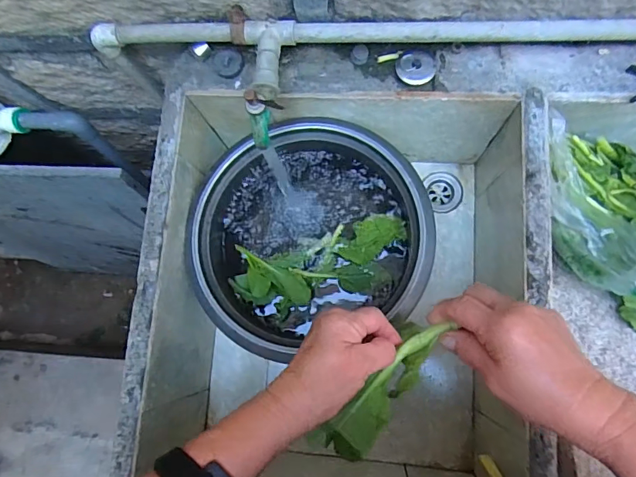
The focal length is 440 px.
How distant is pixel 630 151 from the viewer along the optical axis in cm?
54.5

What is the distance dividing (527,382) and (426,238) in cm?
24.2

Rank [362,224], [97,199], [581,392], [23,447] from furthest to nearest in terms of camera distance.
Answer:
[23,447] > [97,199] > [362,224] > [581,392]

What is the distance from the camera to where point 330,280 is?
0.598 meters

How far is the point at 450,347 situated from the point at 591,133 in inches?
14.68

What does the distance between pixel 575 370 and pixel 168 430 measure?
0.457 metres

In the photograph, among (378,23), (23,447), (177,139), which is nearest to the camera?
(378,23)

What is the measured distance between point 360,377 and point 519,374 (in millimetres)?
112

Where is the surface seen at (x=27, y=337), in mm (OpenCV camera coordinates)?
(-925, 314, 1405)

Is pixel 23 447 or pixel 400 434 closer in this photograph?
pixel 400 434

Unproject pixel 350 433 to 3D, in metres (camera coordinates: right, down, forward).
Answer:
(0.028, 0.169, 0.381)

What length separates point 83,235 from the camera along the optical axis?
3.586 ft

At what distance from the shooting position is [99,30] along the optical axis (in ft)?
1.704

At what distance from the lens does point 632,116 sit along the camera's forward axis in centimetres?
52.0

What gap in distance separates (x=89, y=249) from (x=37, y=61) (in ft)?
2.182

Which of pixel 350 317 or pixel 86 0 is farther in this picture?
pixel 86 0

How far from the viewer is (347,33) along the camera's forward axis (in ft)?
1.631

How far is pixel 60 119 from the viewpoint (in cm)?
68.0

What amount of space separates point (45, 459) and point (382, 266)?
124.9 cm

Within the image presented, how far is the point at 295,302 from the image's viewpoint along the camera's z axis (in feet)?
1.936

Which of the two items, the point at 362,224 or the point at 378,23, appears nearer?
the point at 378,23

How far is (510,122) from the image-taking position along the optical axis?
53.5 cm

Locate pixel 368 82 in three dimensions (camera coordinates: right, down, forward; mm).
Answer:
(61, -188, 531)
